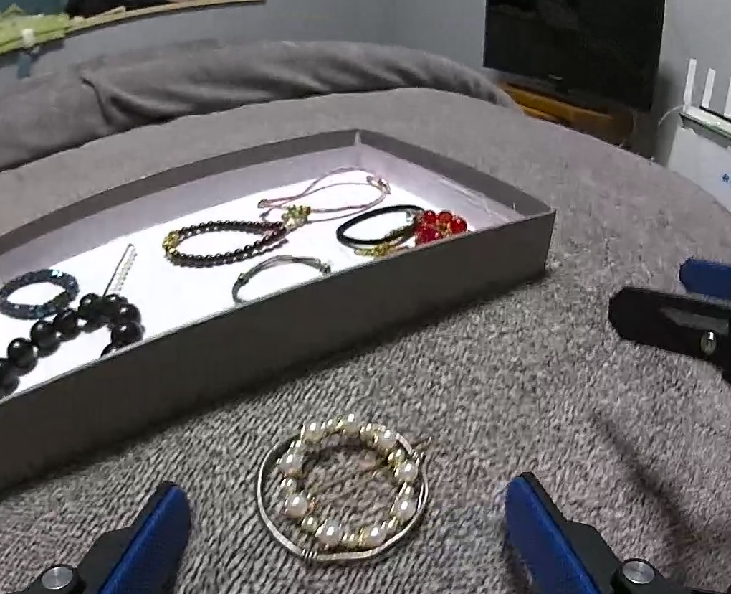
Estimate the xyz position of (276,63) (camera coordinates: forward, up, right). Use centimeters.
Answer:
(69.6, 42.0, -15.1)

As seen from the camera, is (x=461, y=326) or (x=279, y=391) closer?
(x=279, y=391)

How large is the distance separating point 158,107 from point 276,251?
21.97 inches

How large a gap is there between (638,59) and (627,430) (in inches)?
52.01

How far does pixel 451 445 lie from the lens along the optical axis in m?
0.13

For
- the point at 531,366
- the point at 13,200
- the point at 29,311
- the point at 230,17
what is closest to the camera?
the point at 531,366

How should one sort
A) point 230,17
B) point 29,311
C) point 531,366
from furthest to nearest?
1. point 230,17
2. point 29,311
3. point 531,366

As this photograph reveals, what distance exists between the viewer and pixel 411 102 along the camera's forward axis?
67.2cm

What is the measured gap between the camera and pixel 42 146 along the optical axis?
1.814 ft

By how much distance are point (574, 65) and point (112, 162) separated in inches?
53.48

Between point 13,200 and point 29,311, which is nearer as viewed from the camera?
point 29,311

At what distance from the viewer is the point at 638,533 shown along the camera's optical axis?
4.46 inches

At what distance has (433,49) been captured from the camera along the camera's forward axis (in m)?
2.00

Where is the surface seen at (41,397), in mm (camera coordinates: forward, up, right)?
(103, -26, -96)

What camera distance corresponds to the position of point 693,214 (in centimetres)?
34.6

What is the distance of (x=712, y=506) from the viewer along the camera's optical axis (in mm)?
120

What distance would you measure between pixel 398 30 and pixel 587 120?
4.967 feet

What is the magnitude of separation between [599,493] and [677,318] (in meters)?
0.07

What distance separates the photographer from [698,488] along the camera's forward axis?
127mm

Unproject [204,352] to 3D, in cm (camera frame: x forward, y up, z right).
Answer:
(13.1, -1.6, -5.0)

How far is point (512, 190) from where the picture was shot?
23.2 centimetres

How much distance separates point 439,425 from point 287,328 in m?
0.06

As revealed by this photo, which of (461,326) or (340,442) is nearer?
(340,442)
